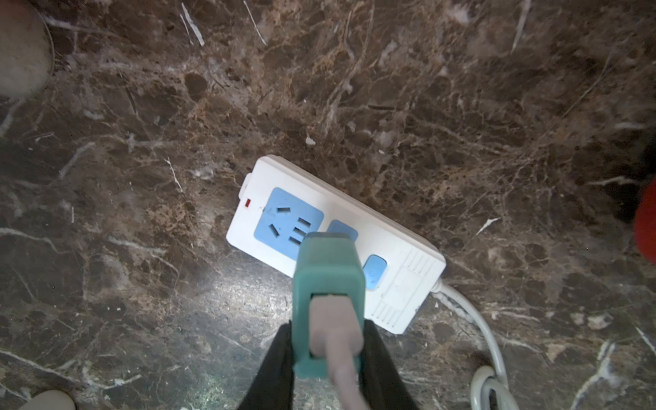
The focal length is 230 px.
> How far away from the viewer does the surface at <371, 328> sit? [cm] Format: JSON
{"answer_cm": 7.6}
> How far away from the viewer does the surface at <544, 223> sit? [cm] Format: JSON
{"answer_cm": 15.9}
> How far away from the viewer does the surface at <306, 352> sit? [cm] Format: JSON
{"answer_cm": 7.9}
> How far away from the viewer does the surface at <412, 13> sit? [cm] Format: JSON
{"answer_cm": 14.3}
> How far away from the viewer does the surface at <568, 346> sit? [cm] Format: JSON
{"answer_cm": 17.4}
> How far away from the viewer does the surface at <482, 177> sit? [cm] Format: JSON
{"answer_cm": 15.7}
